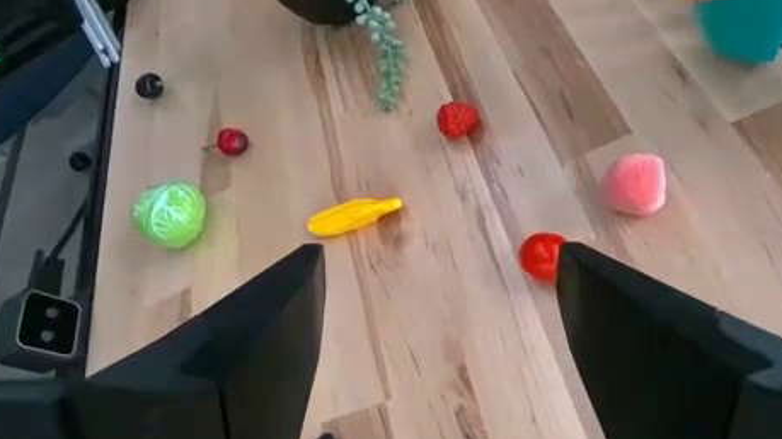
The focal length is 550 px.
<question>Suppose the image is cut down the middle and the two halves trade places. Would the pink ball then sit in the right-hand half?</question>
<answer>no</answer>
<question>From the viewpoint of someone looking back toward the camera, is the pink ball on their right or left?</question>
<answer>left</answer>
